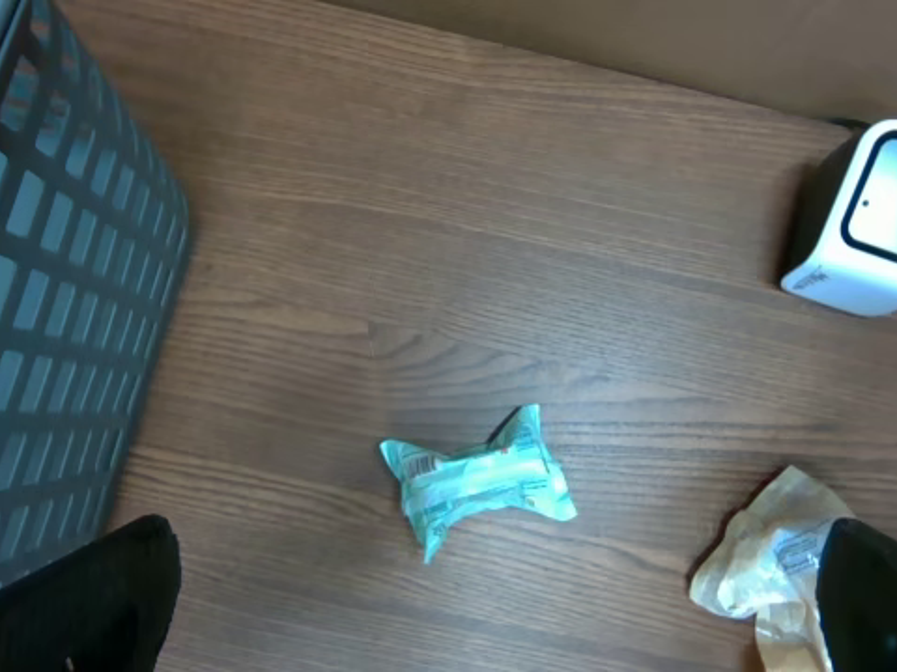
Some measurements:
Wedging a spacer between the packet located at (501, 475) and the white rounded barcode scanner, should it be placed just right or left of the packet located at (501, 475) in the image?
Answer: right
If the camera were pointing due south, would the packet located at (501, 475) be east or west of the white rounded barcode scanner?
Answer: east
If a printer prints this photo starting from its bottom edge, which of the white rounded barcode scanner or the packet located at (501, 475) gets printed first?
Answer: the packet
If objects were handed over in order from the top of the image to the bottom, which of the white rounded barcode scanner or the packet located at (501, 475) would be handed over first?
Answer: the white rounded barcode scanner
